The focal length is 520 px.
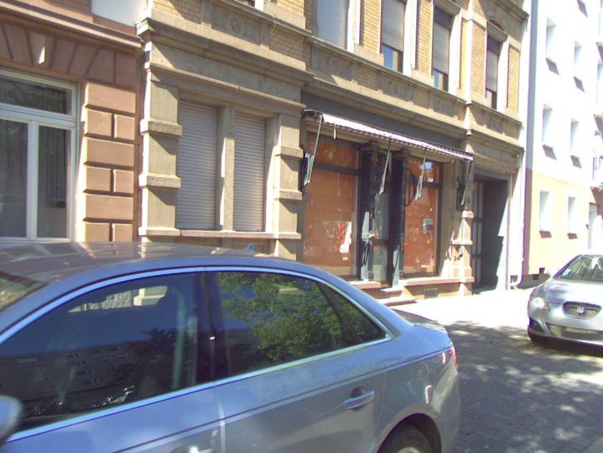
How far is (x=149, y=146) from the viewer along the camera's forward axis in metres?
7.61

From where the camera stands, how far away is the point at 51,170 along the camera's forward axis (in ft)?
24.2

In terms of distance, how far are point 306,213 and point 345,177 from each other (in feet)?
5.07

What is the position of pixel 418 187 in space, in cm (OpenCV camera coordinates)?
(272, -90, 1310)

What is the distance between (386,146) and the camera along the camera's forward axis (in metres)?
12.9

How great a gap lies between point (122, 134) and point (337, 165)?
17.7 feet

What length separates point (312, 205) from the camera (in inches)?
446

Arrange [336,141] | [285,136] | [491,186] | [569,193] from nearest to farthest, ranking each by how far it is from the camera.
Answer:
[285,136], [336,141], [491,186], [569,193]

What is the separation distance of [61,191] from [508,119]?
13.9 m

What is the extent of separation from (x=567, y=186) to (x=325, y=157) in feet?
42.2

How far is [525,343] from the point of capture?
823 cm

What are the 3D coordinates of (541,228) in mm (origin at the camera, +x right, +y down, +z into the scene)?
(7880, 86, 18901)

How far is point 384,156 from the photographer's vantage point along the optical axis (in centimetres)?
1346

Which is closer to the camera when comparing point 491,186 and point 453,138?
point 453,138

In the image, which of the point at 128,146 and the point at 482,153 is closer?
the point at 128,146

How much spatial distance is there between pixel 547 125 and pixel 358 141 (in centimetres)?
1071

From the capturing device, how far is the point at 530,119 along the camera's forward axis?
58.8ft

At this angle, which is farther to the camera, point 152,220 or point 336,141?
point 336,141

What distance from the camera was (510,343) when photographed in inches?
323

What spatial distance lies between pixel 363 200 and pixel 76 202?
22.8 feet

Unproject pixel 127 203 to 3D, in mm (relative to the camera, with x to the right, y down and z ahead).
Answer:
(-2547, -333, 7421)

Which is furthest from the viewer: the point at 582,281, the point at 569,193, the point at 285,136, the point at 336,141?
the point at 569,193

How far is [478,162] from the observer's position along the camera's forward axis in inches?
620
